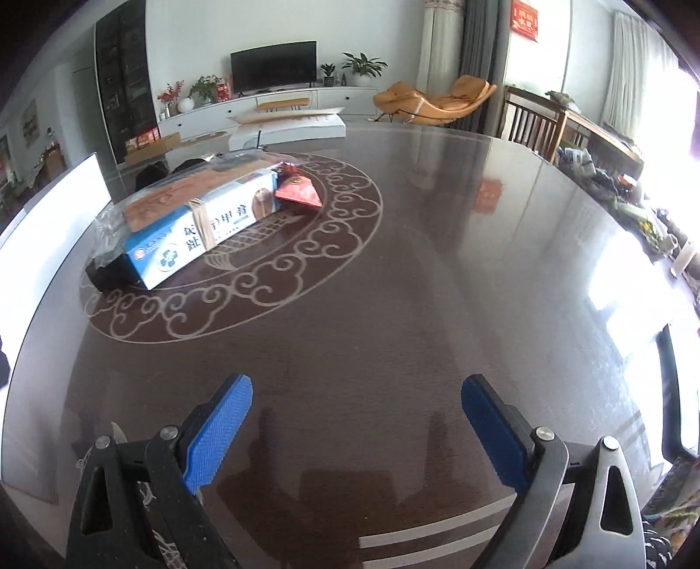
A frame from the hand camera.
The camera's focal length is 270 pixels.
<question>Looking at this photo, is the surface at (432, 428) or the surface at (137, 259) farther from where the picture was taken?</question>
<answer>the surface at (137, 259)</answer>
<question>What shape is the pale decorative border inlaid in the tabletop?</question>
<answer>It is a rounded ring filled with swirling cloud-like patterns.</answer>
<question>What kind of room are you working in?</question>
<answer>You are in a living room with a television on a long white cabinet and potted plants beside it.</answer>
<question>the surface at (455, 471) or the surface at (414, 260) nearer to camera</question>
<answer>the surface at (455, 471)</answer>
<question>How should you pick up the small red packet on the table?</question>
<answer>Pinch it gently to avoid crushing it.</answer>
<question>Assess if the surface at (507, 357) is at a larger distance from the camera than the red packet at (299, 192). (yes/no)</question>
<answer>no</answer>
